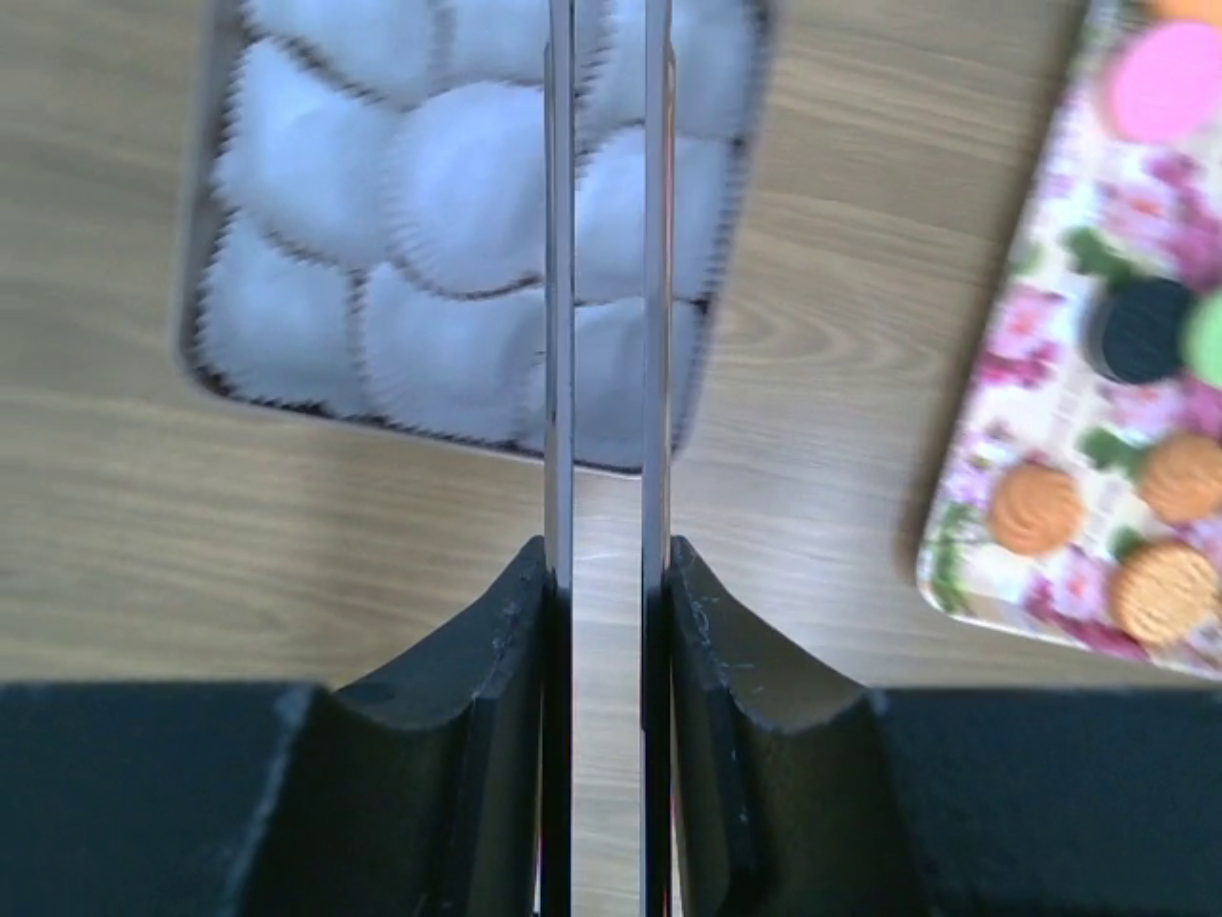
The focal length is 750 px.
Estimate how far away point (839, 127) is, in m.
0.308
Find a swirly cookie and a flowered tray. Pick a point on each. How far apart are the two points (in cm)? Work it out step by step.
Swirly cookie: at (1037, 511), depth ≈ 32.7 cm
Flowered tray: at (1117, 209), depth ≈ 31.8 cm
Gap in the image plane ≈ 13.4 cm
Depth gap = 32.7 − 31.8 = 0.9 cm
Distance = √(gap in the image plane² + depth gap²) = √(13.4² + 0.9²) = 13.4 cm
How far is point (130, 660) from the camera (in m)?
0.330
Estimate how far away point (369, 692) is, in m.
0.073
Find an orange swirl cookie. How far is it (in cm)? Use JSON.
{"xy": [1165, 591], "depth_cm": 33.9}
